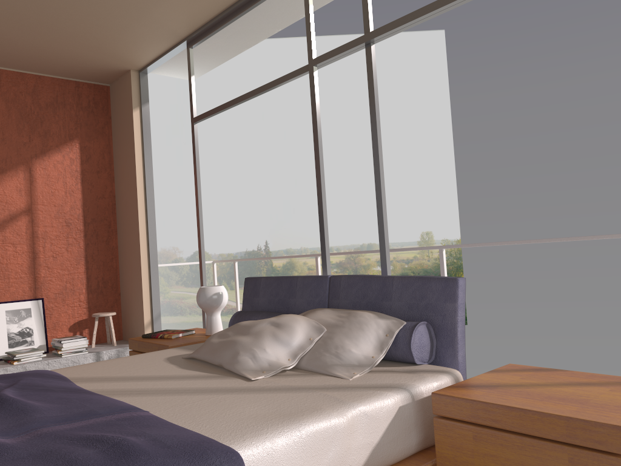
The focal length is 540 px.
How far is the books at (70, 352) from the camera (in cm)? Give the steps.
Opposite edges: (53, 353), (88, 351)
Real span ≈ 34.7 cm
Span in the image = √((88 - 53)² + (353 - 351)²) = 35 px
Depth = focal length × real span / span in the image = 540 × 34.7 / 35 = 535.4 cm
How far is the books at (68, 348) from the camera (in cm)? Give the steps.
Opposite edges: (52, 346), (87, 347)
Real span ≈ 34.6 cm
Span in the image = √((87 - 52)² + (347 - 346)²) = 35 px
Depth = focal length × real span / span in the image = 540 × 34.6 / 35 = 533.8 cm
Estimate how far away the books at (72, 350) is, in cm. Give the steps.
Opposite edges: (53, 352), (87, 349)
Real span ≈ 34.0 cm
Span in the image = √((87 - 53)² + (352 - 349)²) = 34 px
Depth = focal length × real span / span in the image = 540 × 34.0 / 34 = 540.0 cm
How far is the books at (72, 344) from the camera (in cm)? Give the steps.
Opposite edges: (51, 345), (88, 342)
Real span ≈ 36.2 cm
Span in the image = √((88 - 51)² + (345 - 342)²) = 37 px
Depth = focal length × real span / span in the image = 540 × 36.2 / 37 = 528.3 cm
